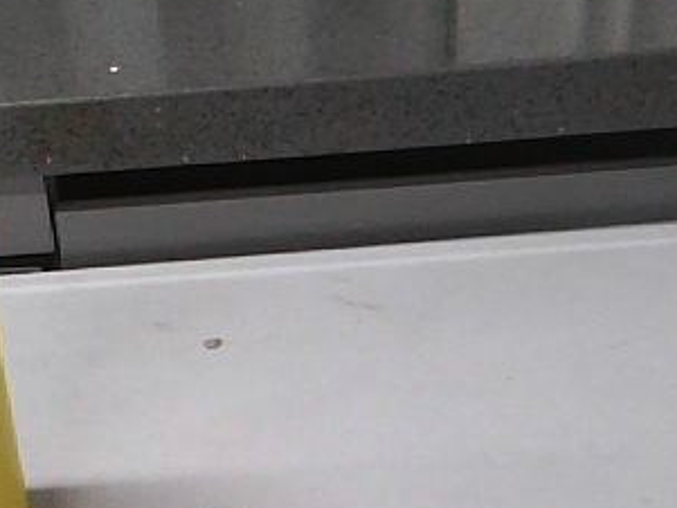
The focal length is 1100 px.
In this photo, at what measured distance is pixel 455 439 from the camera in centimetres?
44.3

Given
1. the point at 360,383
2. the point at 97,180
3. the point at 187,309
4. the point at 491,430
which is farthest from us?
the point at 97,180

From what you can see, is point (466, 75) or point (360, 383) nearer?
point (360, 383)

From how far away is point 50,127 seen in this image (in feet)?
1.783

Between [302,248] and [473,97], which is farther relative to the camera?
[302,248]

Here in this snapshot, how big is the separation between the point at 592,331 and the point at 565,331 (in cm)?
1.1

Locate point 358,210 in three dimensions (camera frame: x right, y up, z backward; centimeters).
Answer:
(1.0, 2.3, -60.2)

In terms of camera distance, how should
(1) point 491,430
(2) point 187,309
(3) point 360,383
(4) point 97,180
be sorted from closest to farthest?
(1) point 491,430, (3) point 360,383, (2) point 187,309, (4) point 97,180

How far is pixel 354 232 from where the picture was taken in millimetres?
607

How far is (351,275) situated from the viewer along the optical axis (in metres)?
0.571

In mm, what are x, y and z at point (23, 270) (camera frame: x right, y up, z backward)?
(-174, -9, -597)

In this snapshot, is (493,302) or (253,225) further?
(253,225)

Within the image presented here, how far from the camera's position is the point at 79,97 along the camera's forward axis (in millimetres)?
543

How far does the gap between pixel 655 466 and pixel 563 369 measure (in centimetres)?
7.0

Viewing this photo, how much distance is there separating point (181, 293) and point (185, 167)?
0.080m

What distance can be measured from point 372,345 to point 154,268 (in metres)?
0.139

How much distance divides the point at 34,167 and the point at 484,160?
23.9 centimetres

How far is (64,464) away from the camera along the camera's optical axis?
1.412ft

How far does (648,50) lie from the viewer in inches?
22.70

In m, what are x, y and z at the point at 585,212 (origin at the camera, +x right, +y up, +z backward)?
(0.130, 0.022, -0.618)

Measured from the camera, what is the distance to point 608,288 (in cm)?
55.3

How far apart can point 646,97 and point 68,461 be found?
1.109ft

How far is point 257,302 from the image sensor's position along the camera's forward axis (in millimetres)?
549
